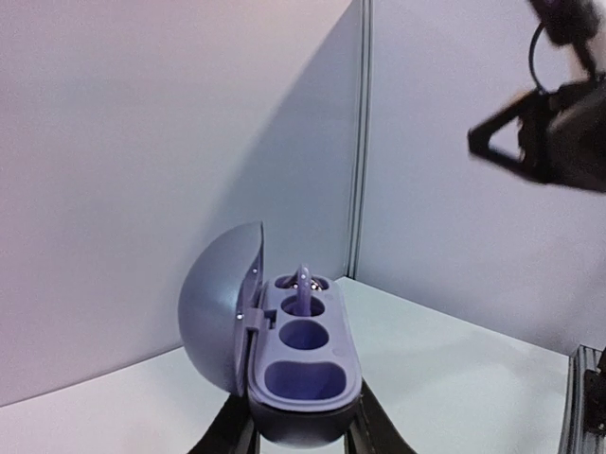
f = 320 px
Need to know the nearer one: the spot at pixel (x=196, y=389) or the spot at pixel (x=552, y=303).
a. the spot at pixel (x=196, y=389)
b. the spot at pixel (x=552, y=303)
a
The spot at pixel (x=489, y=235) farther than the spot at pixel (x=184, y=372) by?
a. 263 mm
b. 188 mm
b
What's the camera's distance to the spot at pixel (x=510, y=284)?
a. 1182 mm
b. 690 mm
b
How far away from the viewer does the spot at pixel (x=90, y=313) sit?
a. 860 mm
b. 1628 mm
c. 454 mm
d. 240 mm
c
